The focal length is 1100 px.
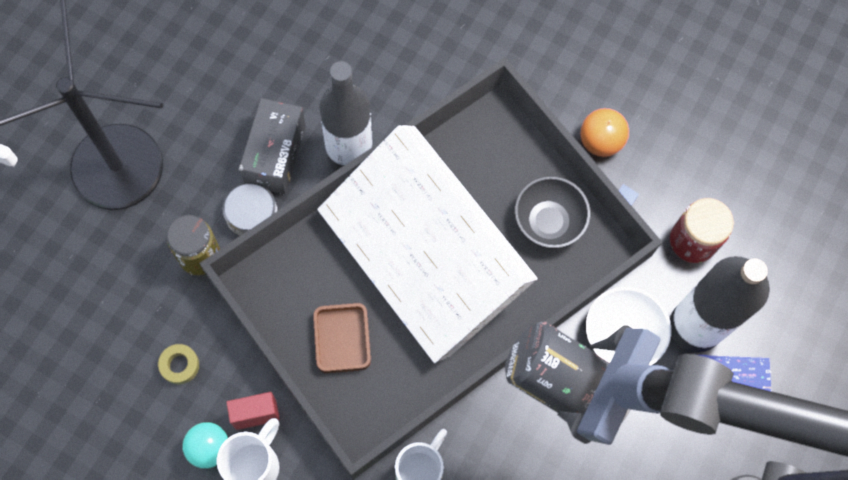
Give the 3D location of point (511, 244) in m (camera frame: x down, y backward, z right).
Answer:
(0.007, -1.800, 0.143)

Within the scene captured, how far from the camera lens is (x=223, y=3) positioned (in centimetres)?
193.0

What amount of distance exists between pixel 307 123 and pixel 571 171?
0.45 meters

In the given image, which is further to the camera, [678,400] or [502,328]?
[502,328]

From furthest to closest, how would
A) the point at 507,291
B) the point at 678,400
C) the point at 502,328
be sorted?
the point at 502,328, the point at 507,291, the point at 678,400

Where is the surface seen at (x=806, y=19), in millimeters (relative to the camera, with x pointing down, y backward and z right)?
(-388, -1946, 674)

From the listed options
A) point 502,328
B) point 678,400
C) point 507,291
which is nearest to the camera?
point 678,400

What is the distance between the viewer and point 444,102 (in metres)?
1.80

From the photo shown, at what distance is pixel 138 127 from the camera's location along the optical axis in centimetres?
185.3

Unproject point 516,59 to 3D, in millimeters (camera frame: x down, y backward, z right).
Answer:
(-312, -1909, 160)

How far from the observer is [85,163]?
1.81 meters

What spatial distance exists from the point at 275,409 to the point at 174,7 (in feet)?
2.43

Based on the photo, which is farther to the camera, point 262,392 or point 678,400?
point 262,392

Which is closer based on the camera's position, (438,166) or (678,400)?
(678,400)

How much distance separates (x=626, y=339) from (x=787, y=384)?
56.4cm

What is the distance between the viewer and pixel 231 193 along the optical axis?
70.17 inches

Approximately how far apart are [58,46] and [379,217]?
658 mm

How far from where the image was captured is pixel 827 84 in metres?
1.91

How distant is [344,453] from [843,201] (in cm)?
92.5

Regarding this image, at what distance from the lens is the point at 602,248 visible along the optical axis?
180.1cm

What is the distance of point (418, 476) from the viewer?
1.68 metres

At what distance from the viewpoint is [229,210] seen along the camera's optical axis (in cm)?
177.3

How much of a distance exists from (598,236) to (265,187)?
1.807ft
